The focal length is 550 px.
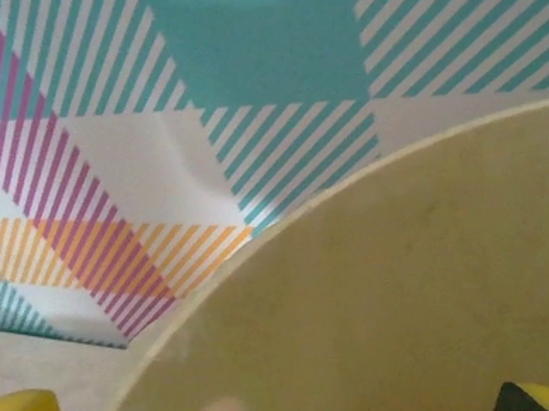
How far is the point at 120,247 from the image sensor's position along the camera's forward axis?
0.390 m

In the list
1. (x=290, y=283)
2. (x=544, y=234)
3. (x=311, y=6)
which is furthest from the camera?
(x=311, y=6)

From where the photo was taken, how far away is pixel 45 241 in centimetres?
41.3

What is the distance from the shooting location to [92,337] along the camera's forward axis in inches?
20.67

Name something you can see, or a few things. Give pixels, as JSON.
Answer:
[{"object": "liner", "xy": [486, 277]}]

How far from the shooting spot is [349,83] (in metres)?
0.237

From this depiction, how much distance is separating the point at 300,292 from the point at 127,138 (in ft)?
0.617

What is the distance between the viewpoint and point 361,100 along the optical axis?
24.3cm

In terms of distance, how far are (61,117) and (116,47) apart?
7.0cm

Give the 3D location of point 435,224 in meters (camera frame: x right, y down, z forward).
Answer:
(0.046, 0.005, 0.159)

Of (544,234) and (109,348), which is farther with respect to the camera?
(109,348)

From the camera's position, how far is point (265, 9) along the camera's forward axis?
22.2 centimetres

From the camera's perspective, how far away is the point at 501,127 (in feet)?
0.475

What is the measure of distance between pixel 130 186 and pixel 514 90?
218mm

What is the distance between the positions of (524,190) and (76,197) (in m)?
0.285

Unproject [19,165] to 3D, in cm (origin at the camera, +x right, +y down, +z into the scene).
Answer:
(-16.3, -2.6, 34.9)

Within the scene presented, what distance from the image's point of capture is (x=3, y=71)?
288 millimetres

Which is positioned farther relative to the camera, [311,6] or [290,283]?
[311,6]
